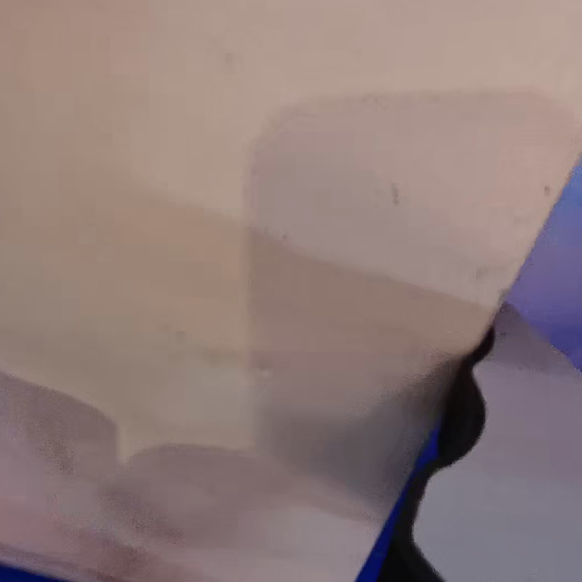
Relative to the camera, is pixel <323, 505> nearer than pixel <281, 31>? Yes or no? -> No
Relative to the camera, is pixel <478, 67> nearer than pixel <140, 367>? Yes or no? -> Yes
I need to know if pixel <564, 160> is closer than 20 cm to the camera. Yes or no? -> Yes
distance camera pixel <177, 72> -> Around 8 cm
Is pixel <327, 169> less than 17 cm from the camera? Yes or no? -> Yes
